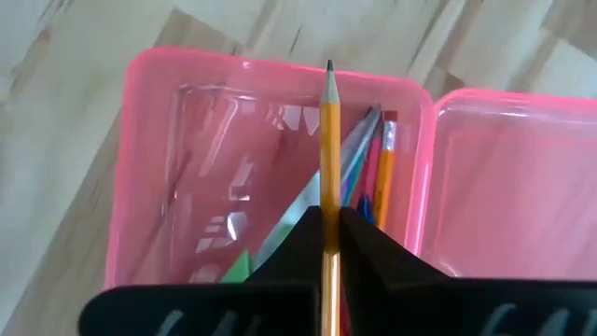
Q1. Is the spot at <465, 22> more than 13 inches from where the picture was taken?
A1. no

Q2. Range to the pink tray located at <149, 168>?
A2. around 6.0 inches

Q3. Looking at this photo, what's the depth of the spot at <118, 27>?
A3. around 5.9 inches

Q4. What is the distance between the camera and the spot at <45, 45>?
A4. around 5.7 inches

